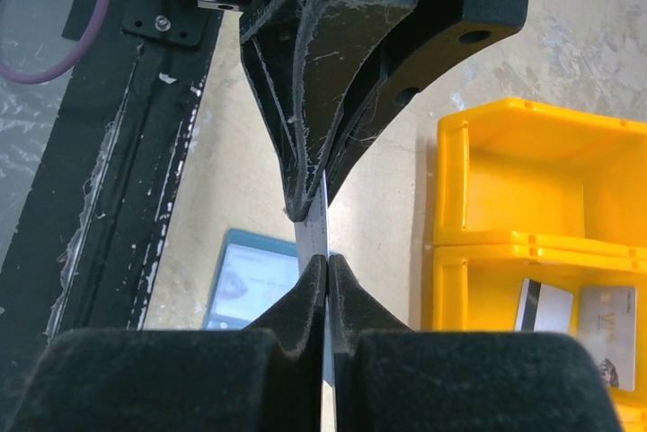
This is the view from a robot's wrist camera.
[request] What's the along-axis gap between the gripper tips and the silver plastic VIP card at pixel (608, 301) (m)?
[reply] ~0.077 m.
[request] How should I move, left or right, to get my gripper in line with the silver plastic VIP card at pixel (608, 301)?
[reply] Right.
